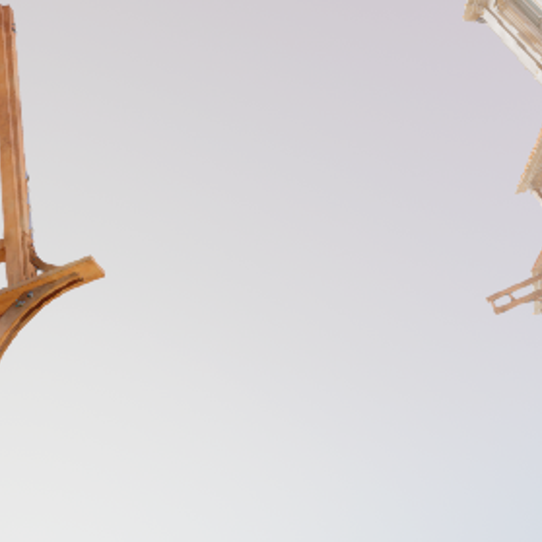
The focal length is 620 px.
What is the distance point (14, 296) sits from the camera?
5.23m

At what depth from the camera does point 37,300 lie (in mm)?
5169

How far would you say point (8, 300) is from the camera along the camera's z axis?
17.2 feet

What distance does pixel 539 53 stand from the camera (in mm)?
22238
